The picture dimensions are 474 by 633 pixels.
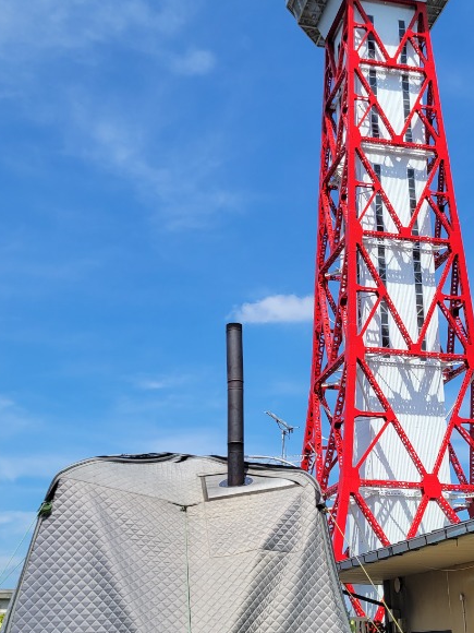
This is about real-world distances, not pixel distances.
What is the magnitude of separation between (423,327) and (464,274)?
312 cm

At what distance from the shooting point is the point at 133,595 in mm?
4969

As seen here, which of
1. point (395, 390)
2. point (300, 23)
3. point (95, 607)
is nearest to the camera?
point (95, 607)

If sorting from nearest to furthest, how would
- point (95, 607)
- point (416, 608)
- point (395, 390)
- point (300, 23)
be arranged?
point (95, 607) < point (416, 608) < point (395, 390) < point (300, 23)

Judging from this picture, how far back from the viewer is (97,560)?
5065 mm

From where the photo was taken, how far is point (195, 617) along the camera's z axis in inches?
197

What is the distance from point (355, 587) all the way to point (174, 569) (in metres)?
22.9

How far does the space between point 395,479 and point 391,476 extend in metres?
0.18

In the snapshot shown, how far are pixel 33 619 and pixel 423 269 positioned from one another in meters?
32.2

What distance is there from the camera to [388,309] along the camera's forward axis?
34.4 meters

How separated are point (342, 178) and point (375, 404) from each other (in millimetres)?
10118

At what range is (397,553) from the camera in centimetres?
1703

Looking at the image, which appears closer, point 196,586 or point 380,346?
point 196,586

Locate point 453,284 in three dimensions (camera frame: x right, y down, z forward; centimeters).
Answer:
(928, -138, 3551)

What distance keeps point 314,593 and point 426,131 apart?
112 feet

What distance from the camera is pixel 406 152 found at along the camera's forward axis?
119ft

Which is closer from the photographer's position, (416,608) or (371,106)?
(416,608)

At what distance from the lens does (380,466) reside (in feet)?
108

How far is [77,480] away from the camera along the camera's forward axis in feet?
18.1

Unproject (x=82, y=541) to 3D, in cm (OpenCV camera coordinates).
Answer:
(-93, 135, 516)

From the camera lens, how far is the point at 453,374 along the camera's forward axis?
115ft

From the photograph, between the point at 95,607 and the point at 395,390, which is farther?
the point at 395,390

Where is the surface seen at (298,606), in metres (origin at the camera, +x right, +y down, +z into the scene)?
(0.37, 1.74, 5.10)
